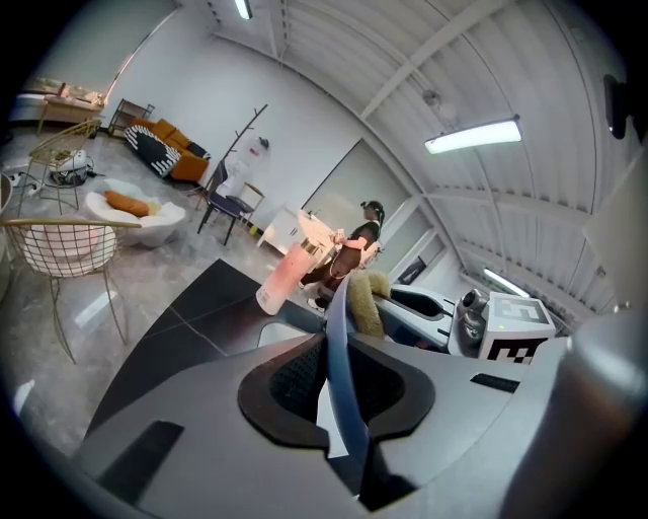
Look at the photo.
Which is further off, the surface at column 197, row 353 or the surface at column 394, row 134?
The surface at column 394, row 134, by depth.
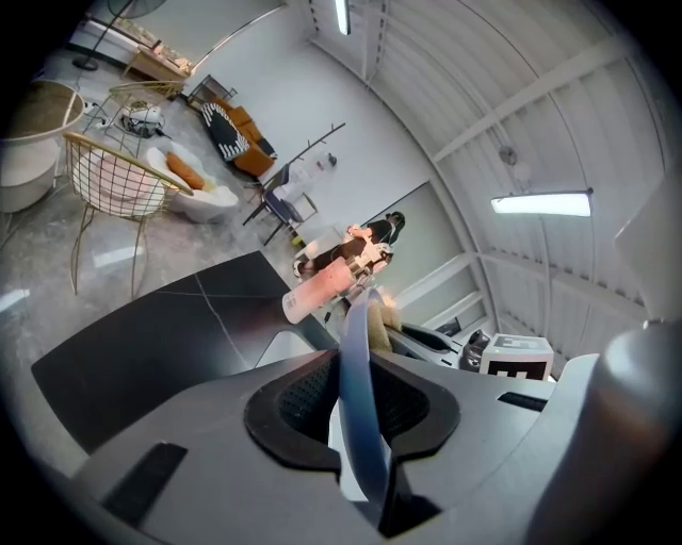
Which is further off, the surface at column 427, row 161 or the surface at column 399, row 306?
The surface at column 399, row 306, by depth.
